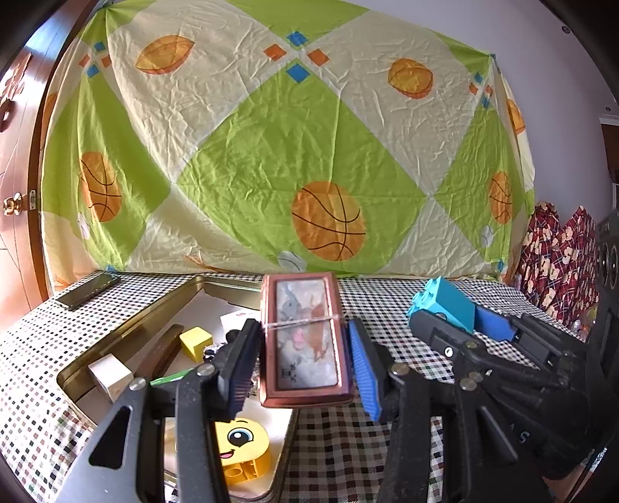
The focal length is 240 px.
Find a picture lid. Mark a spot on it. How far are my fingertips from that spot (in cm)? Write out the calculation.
Where the fingertips would meet: pixel (302, 326), depth ≈ 13.1 cm
Picture lid: pixel (304, 335), depth ≈ 10.9 cm
Forward = object depth − fingertip depth = 10.9 − 13.1 = -2.2 cm
Right of the fingertips ≈ 0.1 cm
Down from the fingertips ≈ -0.1 cm
Straight-line distance = √(forward² + right² + down²) = √((-2.2)² + 0.1² + (-0.1)²) = 2.2 cm
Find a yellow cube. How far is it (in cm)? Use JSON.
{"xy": [195, 341], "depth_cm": 22.9}
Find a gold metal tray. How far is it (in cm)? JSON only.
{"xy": [128, 329], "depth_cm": 20.3}
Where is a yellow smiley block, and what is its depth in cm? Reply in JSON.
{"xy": [240, 449], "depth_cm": 10.8}
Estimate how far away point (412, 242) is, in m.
0.501
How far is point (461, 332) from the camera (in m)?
0.103
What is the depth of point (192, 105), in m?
0.343
